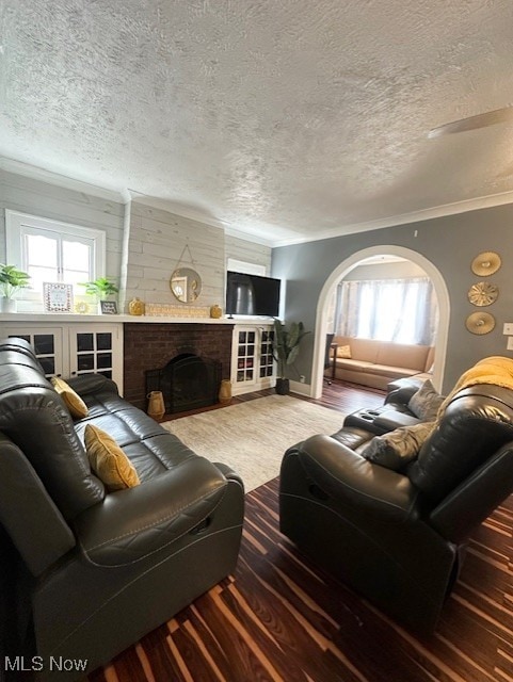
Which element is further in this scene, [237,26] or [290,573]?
[290,573]

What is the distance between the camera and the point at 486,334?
290 centimetres

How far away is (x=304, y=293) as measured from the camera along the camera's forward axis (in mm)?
4488

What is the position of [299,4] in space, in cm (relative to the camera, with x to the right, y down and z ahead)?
(17, -133, 110)

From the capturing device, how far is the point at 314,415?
12.0 ft

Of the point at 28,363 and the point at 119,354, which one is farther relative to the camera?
the point at 119,354

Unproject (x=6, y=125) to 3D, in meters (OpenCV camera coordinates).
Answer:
(-1.81, -1.57, 2.00)

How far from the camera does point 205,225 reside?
3.77 m

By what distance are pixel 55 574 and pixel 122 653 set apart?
1.78 feet

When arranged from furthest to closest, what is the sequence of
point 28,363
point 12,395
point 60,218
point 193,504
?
1. point 60,218
2. point 28,363
3. point 193,504
4. point 12,395

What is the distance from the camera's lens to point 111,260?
10.6 ft

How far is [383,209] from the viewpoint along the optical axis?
10.6 ft

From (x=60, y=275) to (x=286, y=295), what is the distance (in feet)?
10.4

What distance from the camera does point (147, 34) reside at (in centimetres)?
124

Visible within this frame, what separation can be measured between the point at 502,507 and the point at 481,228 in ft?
8.61

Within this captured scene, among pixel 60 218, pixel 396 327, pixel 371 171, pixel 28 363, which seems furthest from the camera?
pixel 396 327

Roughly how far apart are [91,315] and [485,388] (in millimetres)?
3081

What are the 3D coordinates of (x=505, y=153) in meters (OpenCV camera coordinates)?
(1.85, -1.39, 2.06)

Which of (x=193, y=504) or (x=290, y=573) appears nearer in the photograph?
(x=193, y=504)

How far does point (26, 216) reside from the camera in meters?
2.67

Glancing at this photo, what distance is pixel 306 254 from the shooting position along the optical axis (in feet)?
14.6

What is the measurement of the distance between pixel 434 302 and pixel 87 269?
5672mm

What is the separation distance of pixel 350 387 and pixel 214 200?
4.00 metres
